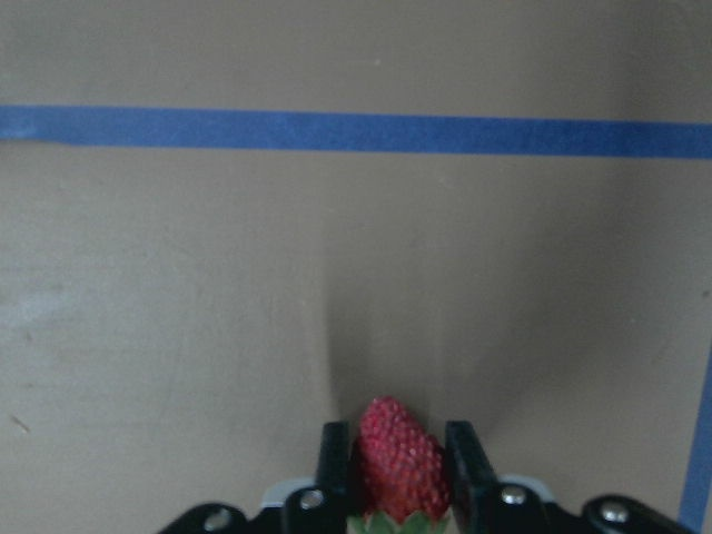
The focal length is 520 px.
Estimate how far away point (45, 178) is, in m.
0.138
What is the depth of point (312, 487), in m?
0.117
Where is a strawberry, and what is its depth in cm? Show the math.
Location: (398, 456)
Endpoints: (359, 464), (442, 464)
Apparent span = 442 - 359 = 83 px
True span ≈ 2.3 cm
Depth = focal length · true span / apparent span = 520 · 2.3 / 83 = 14.4 cm
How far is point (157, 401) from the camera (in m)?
0.154
